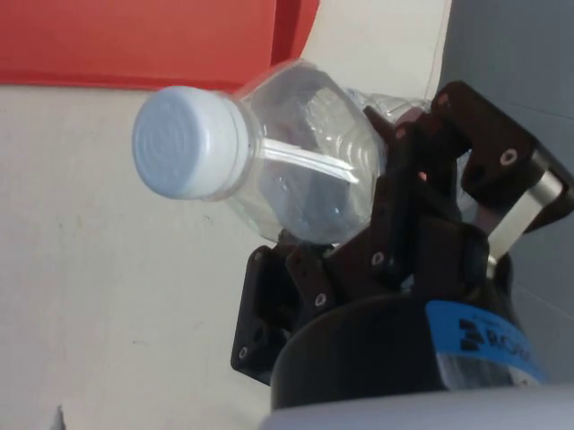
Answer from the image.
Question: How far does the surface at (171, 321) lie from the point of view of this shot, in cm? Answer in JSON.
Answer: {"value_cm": 62}

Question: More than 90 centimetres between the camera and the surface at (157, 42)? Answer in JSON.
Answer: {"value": false}

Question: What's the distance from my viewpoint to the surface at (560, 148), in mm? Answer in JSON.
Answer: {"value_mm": 1146}

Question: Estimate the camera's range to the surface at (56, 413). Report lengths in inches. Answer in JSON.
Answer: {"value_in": 24}

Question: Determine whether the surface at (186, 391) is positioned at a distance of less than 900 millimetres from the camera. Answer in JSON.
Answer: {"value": true}

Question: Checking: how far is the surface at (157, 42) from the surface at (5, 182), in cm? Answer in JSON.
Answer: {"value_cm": 18}

